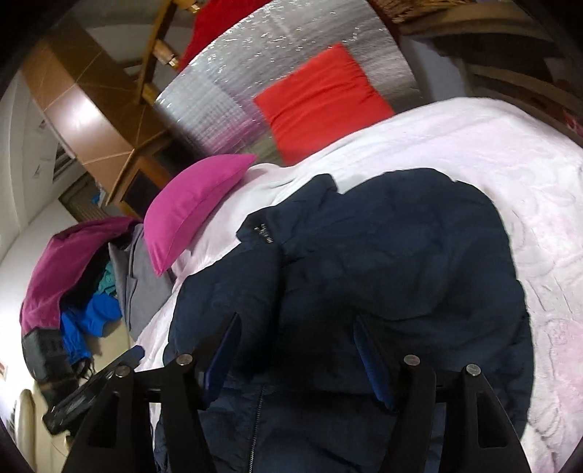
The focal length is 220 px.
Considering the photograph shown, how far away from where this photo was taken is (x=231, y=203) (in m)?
0.552

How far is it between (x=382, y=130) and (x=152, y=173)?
86.5cm

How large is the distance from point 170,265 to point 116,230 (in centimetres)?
46.8

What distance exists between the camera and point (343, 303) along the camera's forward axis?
18.5 cm

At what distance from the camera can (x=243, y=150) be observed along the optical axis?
0.899m

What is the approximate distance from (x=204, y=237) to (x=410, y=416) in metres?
0.616

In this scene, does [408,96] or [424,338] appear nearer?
[424,338]

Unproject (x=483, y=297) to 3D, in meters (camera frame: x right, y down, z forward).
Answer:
(0.132, 0.029, 0.114)

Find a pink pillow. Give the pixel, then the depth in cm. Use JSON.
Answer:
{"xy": [193, 207], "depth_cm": 49.4}

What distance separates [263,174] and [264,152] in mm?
400

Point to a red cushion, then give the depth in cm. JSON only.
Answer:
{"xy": [321, 98], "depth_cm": 57.3}

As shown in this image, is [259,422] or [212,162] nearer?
[259,422]

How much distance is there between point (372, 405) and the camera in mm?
128

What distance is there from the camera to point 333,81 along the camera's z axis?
544 millimetres

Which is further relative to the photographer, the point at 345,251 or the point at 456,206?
the point at 345,251

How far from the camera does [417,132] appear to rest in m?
0.350

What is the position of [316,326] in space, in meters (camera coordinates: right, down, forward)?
(0.018, 0.060, 0.184)

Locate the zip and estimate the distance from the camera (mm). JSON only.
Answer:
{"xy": [255, 429], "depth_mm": 166}

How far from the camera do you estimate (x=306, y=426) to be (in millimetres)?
142

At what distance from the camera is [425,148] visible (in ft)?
0.995

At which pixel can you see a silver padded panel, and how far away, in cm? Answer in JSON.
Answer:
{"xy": [233, 91], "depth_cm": 68.0}
